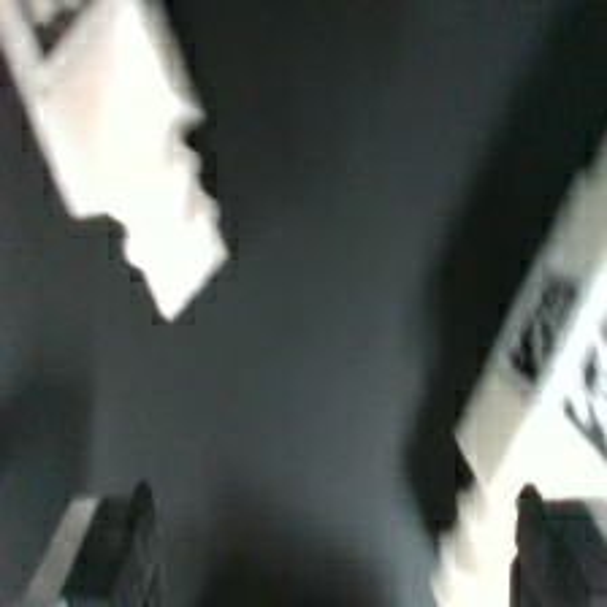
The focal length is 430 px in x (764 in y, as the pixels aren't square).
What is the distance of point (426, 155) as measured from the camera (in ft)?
0.45

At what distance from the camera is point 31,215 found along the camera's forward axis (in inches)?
5.37

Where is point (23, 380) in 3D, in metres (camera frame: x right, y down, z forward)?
(-0.092, 0.015, 0.139)

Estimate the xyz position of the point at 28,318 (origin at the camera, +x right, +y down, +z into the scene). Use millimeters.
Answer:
(-89, 4, 137)

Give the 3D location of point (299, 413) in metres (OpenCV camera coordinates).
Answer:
(-0.003, 0.022, 0.145)

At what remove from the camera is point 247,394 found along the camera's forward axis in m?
0.14

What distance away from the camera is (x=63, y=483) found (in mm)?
142

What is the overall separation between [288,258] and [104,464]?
72 mm

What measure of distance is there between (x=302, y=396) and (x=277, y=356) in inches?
0.45

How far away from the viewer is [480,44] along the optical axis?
5.23 inches

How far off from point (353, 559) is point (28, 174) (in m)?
0.13

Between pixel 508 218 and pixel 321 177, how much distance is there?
0.06m

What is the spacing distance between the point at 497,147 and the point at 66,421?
148mm

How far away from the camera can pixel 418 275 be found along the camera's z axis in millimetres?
142

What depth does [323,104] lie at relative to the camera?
5.27 inches

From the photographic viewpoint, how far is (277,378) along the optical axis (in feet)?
0.47

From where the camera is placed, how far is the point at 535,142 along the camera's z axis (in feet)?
0.45

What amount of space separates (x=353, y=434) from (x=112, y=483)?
0.08m
